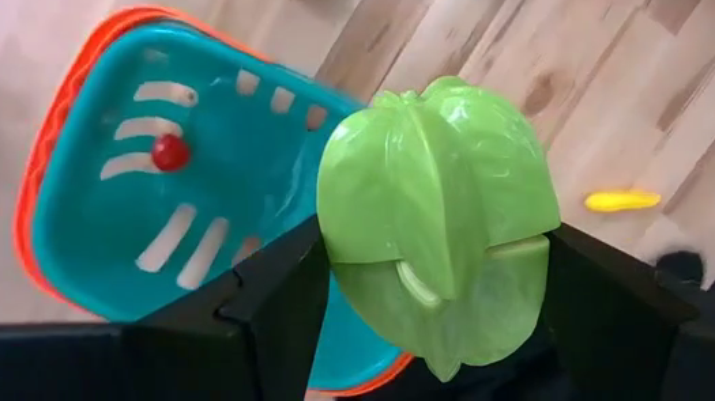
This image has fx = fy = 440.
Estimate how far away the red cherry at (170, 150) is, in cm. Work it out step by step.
True size ≈ 2.4 cm
Opposite edges: (170, 135), (170, 170)
Size in pixels = 170 − 135 = 35 px
Depth = focal length × true size ÷ size in pixels = 440 × 2.4 ÷ 35 = 30.2 cm
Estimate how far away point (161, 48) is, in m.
0.221
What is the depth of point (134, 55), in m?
0.222
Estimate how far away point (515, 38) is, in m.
0.331
